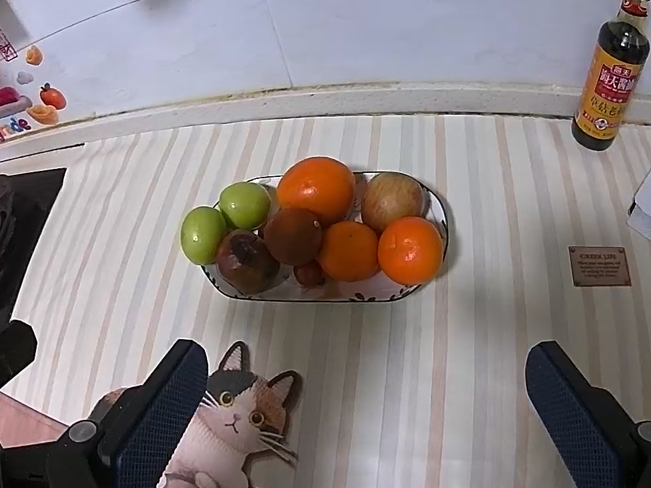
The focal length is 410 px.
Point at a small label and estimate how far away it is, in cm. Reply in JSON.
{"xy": [595, 265], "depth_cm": 41.3}
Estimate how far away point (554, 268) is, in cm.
41.9
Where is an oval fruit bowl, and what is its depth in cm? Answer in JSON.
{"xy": [376, 289], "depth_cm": 41.1}
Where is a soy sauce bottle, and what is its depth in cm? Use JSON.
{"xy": [621, 51], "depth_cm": 36.0}
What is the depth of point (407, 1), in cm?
41.7
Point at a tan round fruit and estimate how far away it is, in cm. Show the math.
Location: (392, 195)
Opposite edges: (361, 211), (421, 185)
Span in the image = √((421 − 361)² + (211 − 185)²) = 65 px
Real span ≈ 6.6 cm
Distance from the camera = focal length × real span / span in the image = 410 × 6.6 / 65 = 41.6 cm
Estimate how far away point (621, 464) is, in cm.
6.1
